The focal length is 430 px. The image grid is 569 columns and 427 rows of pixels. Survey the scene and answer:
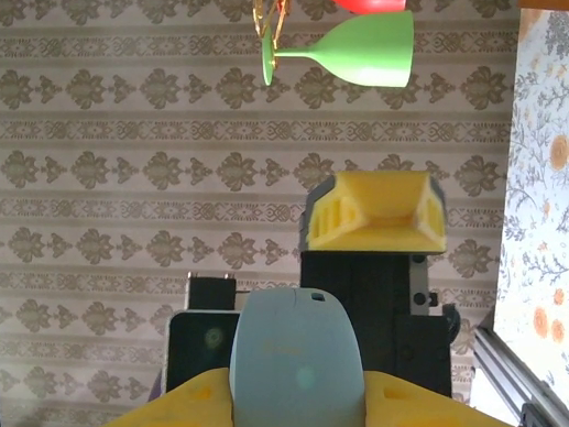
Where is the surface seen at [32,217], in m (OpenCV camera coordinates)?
(-0.487, 0.008, 0.834)

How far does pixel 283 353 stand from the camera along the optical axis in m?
0.082

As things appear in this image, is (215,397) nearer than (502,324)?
Yes

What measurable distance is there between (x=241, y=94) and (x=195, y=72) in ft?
0.295

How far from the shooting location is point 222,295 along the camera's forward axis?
20.4 centimetres

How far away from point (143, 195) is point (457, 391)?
67.1cm

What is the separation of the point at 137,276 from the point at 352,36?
57.8 centimetres

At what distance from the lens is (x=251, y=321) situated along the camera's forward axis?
8.8cm

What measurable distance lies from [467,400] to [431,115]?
50.9cm

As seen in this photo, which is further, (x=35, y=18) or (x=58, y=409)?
(x=58, y=409)

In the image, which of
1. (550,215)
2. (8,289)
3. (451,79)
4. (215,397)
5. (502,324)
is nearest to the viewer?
(215,397)

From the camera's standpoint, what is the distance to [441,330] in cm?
18.8

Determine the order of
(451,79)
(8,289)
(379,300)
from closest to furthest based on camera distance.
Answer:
(379,300)
(451,79)
(8,289)

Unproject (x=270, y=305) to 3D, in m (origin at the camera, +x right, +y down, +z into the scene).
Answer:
(-0.003, 0.020, 0.093)

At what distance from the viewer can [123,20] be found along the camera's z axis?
762mm

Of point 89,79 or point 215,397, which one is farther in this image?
point 89,79

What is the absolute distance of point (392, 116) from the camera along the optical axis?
720 millimetres

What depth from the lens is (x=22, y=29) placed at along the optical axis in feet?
2.593

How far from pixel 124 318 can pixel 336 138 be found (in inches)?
20.72

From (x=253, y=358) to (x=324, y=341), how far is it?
0.014 m

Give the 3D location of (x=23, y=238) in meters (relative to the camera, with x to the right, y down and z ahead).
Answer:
(-0.510, 0.049, 0.842)

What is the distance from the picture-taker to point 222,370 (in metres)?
0.090

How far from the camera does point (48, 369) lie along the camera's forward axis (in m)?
0.874
